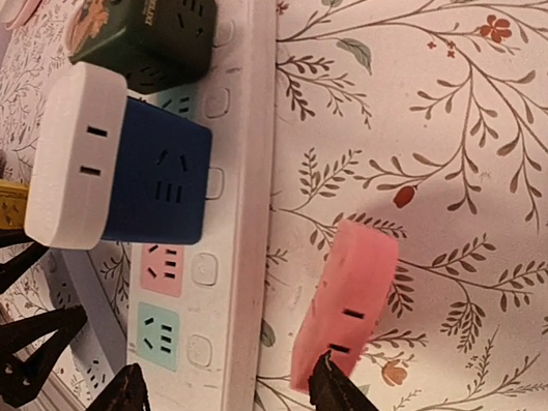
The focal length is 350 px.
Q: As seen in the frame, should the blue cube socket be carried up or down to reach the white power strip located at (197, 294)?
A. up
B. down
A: B
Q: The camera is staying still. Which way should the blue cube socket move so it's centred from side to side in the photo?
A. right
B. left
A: A
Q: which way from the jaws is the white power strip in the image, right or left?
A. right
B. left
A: B
